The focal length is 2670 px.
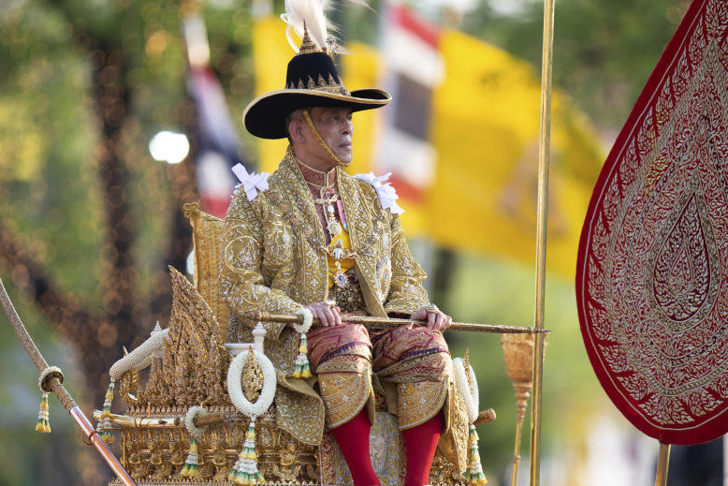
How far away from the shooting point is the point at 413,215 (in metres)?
34.8

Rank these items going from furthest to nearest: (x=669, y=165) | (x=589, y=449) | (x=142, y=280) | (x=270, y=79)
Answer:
(x=589, y=449)
(x=142, y=280)
(x=270, y=79)
(x=669, y=165)

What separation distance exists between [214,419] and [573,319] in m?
47.7

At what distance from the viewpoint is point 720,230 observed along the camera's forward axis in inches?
540

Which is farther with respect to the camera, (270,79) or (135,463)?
(270,79)

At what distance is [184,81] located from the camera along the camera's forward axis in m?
38.0

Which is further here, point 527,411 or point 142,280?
point 527,411

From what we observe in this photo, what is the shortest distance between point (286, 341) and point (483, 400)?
38.4 metres

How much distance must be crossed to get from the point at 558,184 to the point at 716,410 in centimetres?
2353

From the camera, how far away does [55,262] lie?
4155 cm

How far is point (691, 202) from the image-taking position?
1404cm

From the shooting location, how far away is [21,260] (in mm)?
34490

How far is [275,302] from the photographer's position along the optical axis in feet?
44.4

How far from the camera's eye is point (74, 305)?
35.2m

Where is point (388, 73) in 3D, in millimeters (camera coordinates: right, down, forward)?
(326, -2226, 35140)

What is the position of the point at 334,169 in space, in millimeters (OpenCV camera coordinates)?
(-164, -411, 14870)

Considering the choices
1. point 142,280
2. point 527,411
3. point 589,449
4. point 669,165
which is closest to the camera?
point 669,165

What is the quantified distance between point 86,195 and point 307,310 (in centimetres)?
3373

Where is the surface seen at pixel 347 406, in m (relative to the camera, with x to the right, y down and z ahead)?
(-0.08, 0.80, 13.11)

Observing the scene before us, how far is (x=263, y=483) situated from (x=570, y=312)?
48081 mm

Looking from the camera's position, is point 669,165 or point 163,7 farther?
point 163,7

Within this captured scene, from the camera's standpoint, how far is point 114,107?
36.8 meters

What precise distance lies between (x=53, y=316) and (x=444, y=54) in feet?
21.7
